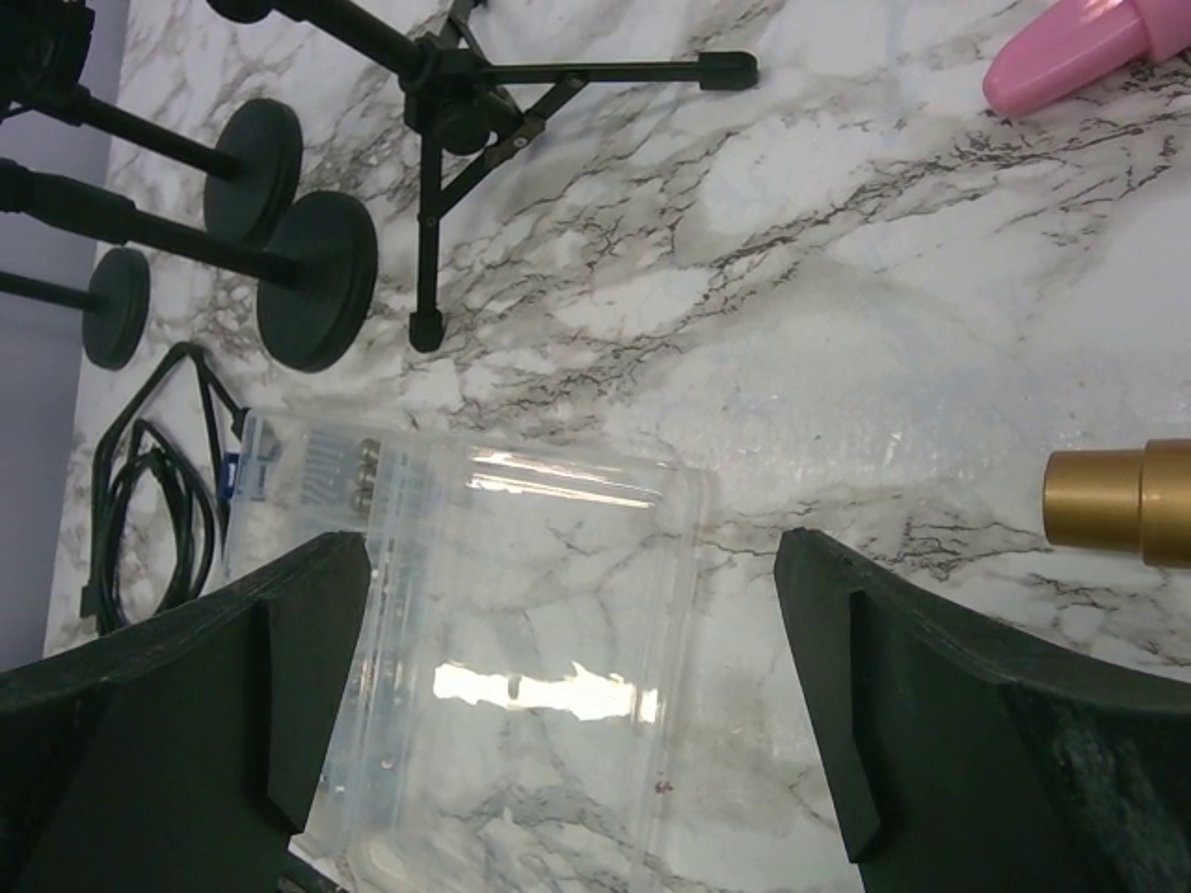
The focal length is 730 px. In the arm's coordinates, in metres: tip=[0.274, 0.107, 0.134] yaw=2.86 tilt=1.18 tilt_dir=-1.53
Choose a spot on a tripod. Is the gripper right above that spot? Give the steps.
Tripod: at (460, 110)
Where the gripper would land: (806, 561)
Gap right in the picture ≈ -0.104 m
Gap up in the picture ≈ 0.181 m
Picture right, in the arm's axes = (cos(yaw), sin(yaw)) = (cos(2.86), sin(2.86)) = (-0.961, 0.278)
Picture up, in the arm's axes = (-sin(yaw), cos(yaw)) = (-0.278, -0.961)
Move = gap right × picture right + gap up × picture up = -0.104 × (-0.961, 0.278) + 0.181 × (-0.278, -0.961) = (0.050, -0.203) m
Goal = tip + move = (0.274, 0.107) + (0.050, -0.203) = (0.324, -0.096) m
Length of the move = √(0.050² + (-0.203)²) = 0.209 m
Lined up (within 0.02 m)? 0.209 ≥ 0.02, so no
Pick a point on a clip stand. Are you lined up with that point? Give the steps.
Clip stand: at (317, 268)
Where the gripper would land: (806, 561)
Gap right in the picture ≈ -0.273 m
Gap up in the picture ≈ 0.178 m
Picture right, in the arm's axes = (cos(yaw), sin(yaw)) = (cos(2.86), sin(2.86)) = (-0.961, 0.278)
Picture up, in the arm's axes = (-sin(yaw), cos(yaw)) = (-0.278, -0.961)
Move = gap right × picture right + gap up × picture up = -0.273 × (-0.961, 0.278) + 0.178 × (-0.278, -0.961) = (0.213, -0.247) m
Goal = tip + move = (0.274, 0.107) + (0.213, -0.247) = (0.487, -0.140) m
Length of the move = √(0.213² + (-0.247)²) = 0.326 m
Lined up (within 0.02 m)? 0.326 ≥ 0.02, so no
